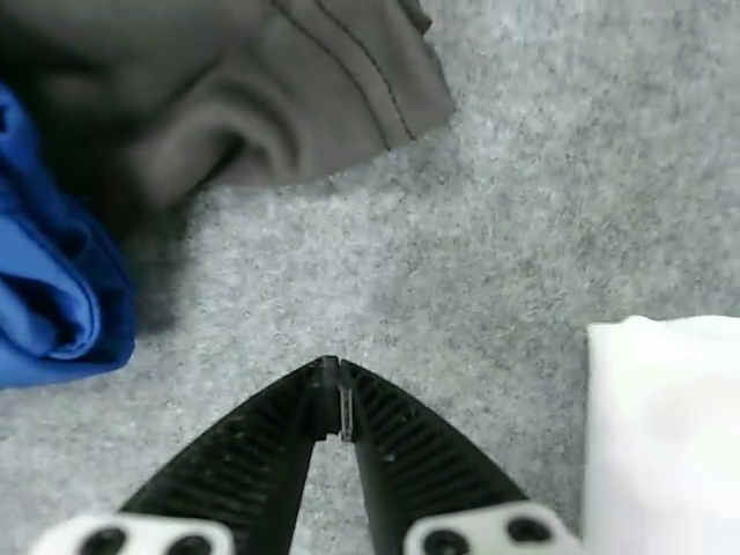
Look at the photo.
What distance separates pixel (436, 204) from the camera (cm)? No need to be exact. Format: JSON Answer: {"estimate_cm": 14}
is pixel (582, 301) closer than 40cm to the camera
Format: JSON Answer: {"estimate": true}
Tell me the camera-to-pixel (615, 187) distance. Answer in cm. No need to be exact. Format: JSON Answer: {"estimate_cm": 14}
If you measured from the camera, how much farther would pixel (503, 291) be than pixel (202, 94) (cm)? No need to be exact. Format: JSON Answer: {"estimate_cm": 2}
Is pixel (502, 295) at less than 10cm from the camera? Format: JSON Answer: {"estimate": false}
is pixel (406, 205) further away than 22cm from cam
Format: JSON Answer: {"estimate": false}
